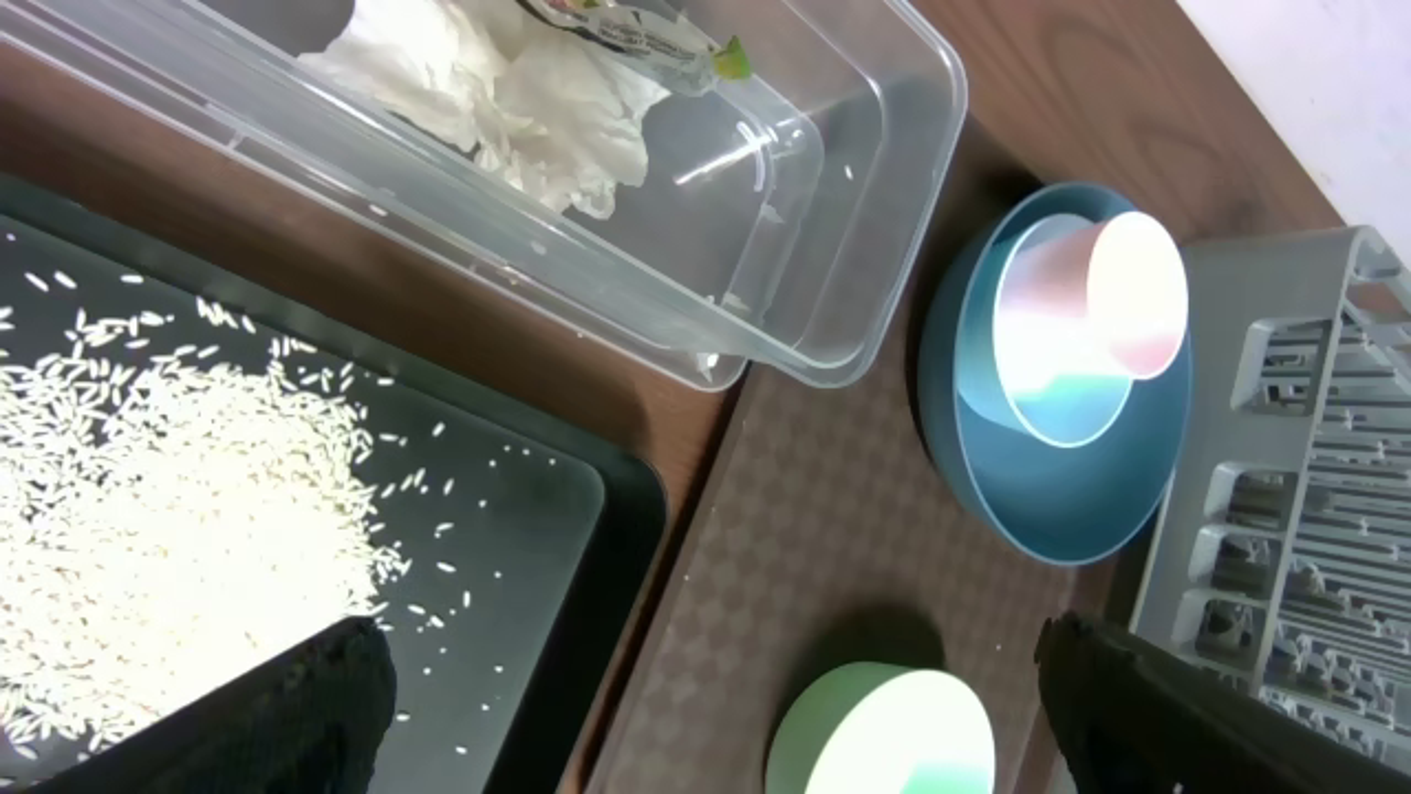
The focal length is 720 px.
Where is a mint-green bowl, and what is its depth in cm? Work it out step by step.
Pixel: (885, 739)
Opposite edges: (777, 727), (991, 727)
Apparent span = 991 - 777 = 214 px
True span ≈ 10.6 cm
Distance = focal length · true span / apparent span = 720 · 10.6 / 214 = 35.7 cm
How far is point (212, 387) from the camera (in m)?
0.23
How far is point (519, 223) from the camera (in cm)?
20.4
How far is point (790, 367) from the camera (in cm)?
22.3
